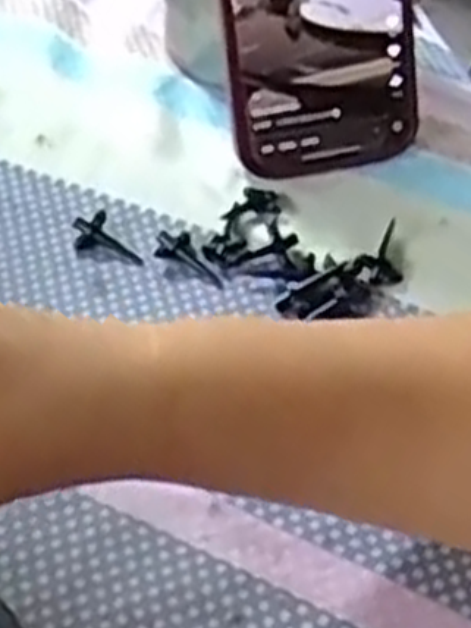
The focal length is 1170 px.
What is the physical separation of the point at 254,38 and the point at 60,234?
10.5 centimetres

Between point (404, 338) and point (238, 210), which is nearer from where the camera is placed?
point (404, 338)

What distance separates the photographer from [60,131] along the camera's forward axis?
0.486 meters

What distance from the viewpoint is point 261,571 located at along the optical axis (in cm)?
34.8

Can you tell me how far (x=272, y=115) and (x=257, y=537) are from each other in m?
0.180

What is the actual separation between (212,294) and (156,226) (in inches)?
1.53

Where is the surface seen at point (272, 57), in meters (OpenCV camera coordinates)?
(0.014, -0.100, 0.454)

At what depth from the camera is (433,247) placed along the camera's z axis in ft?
1.448

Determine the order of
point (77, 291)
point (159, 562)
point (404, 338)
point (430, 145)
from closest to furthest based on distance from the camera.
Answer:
point (404, 338), point (159, 562), point (77, 291), point (430, 145)

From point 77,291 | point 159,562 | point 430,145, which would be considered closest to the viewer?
point 159,562

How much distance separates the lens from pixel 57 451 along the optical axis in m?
0.253

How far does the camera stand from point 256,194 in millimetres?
458

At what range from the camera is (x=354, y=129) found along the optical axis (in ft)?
1.543

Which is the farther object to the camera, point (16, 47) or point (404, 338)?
point (16, 47)

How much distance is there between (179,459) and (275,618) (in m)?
0.085

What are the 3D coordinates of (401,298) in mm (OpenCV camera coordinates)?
(60, -6, 424)

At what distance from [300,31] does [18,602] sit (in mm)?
240

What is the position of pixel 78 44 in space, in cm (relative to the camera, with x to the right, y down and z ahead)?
(-7.2, -12.3, 53.3)

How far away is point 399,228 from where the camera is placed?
1.461 ft

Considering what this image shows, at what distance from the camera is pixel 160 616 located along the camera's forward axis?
338 mm

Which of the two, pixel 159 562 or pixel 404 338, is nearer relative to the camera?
pixel 404 338

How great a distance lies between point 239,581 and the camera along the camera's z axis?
345mm
